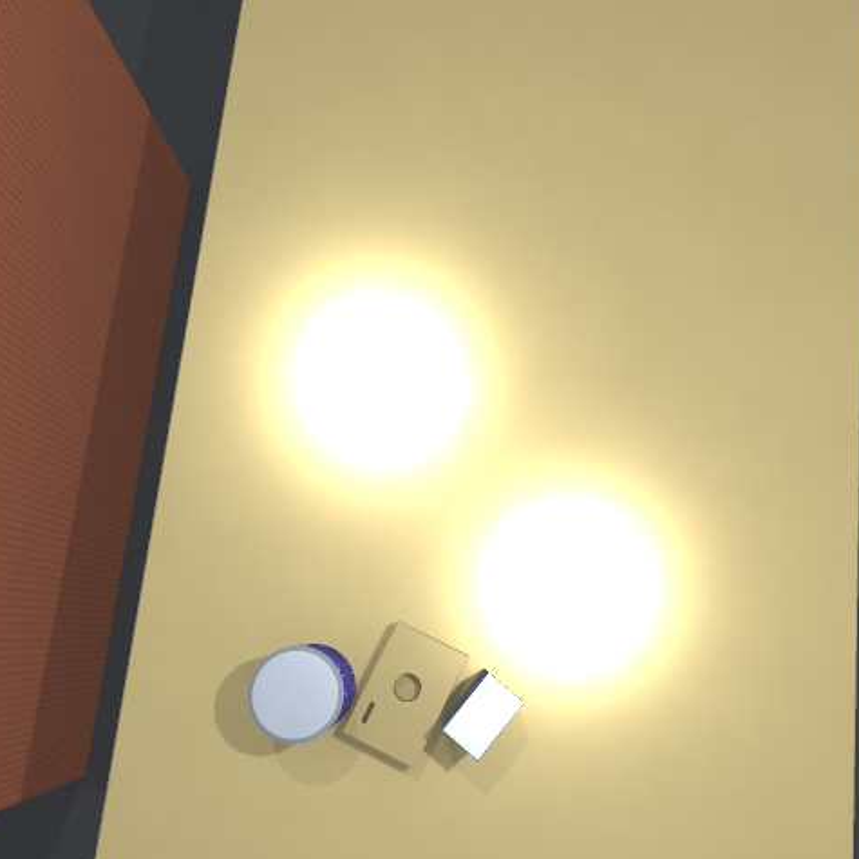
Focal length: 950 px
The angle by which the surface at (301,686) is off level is 0°.
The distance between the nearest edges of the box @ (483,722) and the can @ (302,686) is 8.0 cm.
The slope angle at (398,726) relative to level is 0°.
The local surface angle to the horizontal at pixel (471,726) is 0°.
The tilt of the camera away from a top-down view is 12°.
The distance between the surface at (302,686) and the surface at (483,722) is 14.5 cm.
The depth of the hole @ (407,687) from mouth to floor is 2.1 cm.
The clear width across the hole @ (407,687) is 2.4 cm.
